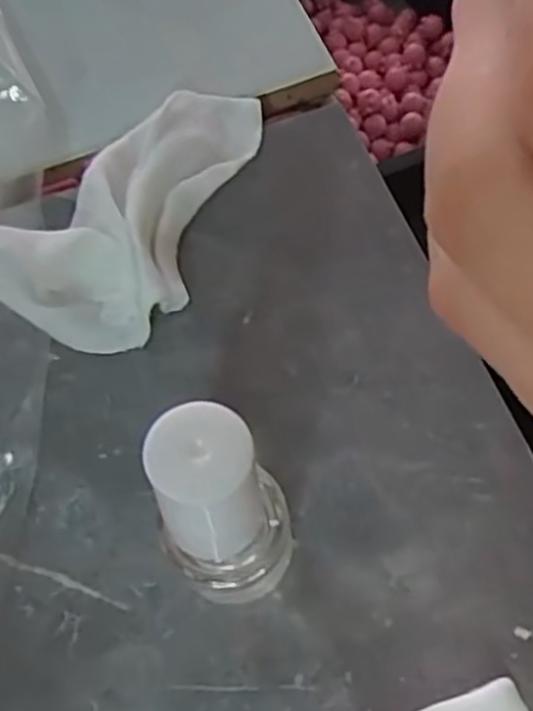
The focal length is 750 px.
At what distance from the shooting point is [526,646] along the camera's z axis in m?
0.138

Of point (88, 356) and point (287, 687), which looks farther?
point (88, 356)

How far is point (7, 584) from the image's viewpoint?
0.487ft

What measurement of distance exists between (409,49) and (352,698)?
0.987m

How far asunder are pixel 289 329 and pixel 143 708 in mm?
83

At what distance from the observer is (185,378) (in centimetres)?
16.5

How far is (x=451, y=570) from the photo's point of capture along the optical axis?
14.4 centimetres

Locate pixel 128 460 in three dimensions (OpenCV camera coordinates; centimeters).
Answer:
(-2.9, 2.2, 15.8)

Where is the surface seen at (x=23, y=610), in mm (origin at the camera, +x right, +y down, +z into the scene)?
(-47, 50, 146)

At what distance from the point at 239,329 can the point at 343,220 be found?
0.125 ft

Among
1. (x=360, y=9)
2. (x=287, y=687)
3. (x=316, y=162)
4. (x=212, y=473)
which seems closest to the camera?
(x=212, y=473)

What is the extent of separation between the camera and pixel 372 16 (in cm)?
103.7

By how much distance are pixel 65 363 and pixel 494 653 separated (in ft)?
0.351

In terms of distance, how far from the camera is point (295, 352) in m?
0.166

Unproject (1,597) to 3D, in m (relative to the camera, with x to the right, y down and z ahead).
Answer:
(-0.052, 0.048, 0.147)

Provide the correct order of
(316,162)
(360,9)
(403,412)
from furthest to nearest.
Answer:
(360,9) → (316,162) → (403,412)

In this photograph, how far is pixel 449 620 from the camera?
0.141 m

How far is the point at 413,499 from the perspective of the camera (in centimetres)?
15.1

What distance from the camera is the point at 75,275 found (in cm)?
16.6

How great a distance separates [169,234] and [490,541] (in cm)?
9.8

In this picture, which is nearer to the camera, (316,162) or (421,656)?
(421,656)
